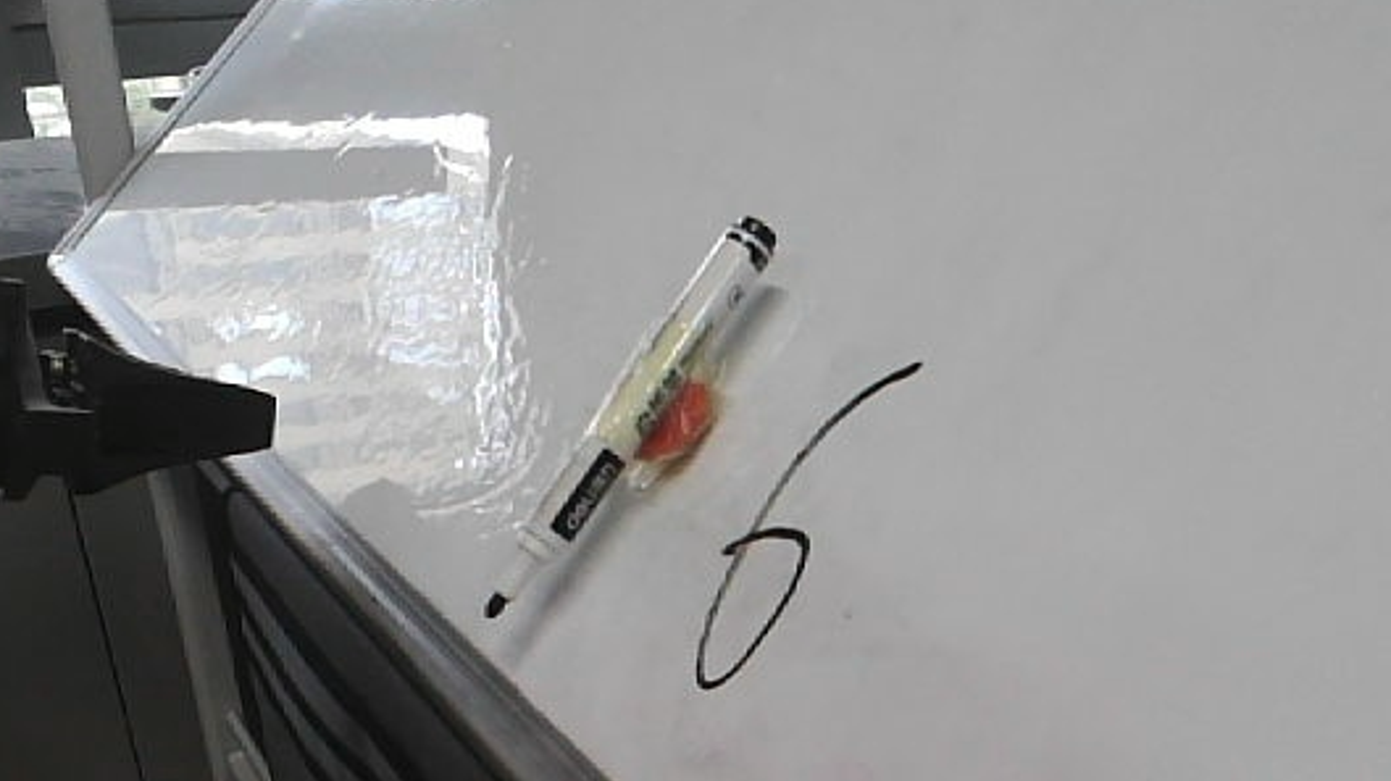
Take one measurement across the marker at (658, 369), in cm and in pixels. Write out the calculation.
Actual size ≈ 14.4 cm
Endpoints: (487, 616), (761, 223)
Apparent size = √((761 − 487)² + (616 − 223)²) = 479 px
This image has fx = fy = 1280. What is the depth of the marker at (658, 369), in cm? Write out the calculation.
Depth = focal length × actual size / apparent size = 1280 × 14.4 / 479 = 38.5 cm
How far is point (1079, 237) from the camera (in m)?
0.332
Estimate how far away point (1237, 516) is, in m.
0.268
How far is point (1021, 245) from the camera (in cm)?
34.3
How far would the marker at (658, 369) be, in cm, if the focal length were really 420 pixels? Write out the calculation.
Depth = focal length × actual size / apparent size = 420 × 14.4 / 479 = 12.6 cm
